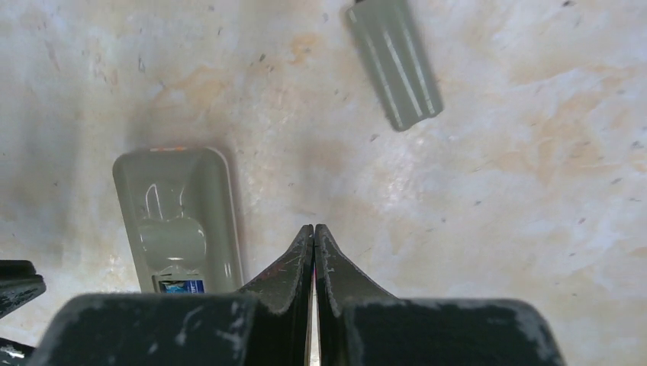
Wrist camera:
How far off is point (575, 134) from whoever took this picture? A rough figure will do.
15 centimetres
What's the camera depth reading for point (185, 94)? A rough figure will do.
15 centimetres
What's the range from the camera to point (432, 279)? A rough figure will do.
17 centimetres
